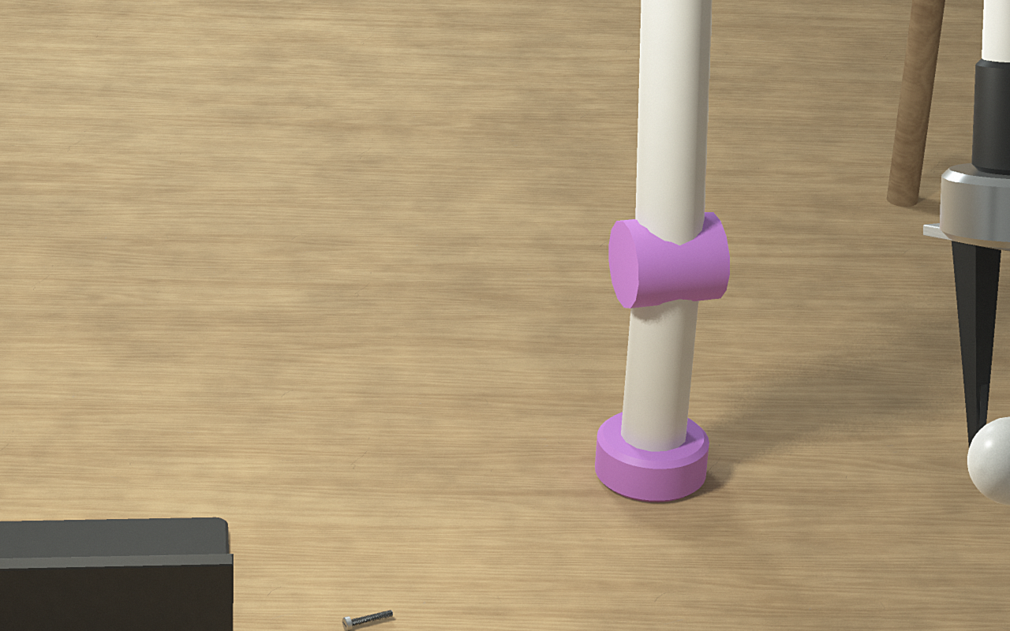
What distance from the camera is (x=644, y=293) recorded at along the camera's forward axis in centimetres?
181.7

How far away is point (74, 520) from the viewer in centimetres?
182.2

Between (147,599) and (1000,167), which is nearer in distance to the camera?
(1000,167)

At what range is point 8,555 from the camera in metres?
1.781

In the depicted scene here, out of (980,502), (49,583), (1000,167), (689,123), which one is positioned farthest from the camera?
(980,502)

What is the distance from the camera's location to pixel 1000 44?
4.333ft

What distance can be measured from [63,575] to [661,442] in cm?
54.7

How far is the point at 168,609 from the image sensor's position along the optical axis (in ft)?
5.018

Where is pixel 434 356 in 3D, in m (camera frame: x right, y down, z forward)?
(-0.056, 0.033, 2.070)

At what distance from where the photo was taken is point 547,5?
8.937 feet

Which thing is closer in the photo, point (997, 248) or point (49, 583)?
point (997, 248)

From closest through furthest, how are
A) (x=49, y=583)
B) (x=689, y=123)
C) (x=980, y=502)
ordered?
(x=49, y=583) < (x=689, y=123) < (x=980, y=502)

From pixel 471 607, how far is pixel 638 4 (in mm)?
1110

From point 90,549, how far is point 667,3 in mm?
540

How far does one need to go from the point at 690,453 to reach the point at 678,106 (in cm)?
26.8

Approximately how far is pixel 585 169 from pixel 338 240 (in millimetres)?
269

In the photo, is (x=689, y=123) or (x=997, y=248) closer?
(x=997, y=248)

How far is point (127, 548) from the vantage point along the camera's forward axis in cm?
179.5

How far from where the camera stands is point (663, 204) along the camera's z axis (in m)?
1.806

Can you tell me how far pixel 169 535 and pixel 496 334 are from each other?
397 mm

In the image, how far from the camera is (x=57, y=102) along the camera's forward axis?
245.8cm

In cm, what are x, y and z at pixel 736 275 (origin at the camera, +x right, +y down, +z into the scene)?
(19.6, -3.4, 221.5)

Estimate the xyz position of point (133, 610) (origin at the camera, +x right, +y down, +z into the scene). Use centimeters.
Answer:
(-21.6, 17.2, 152.7)
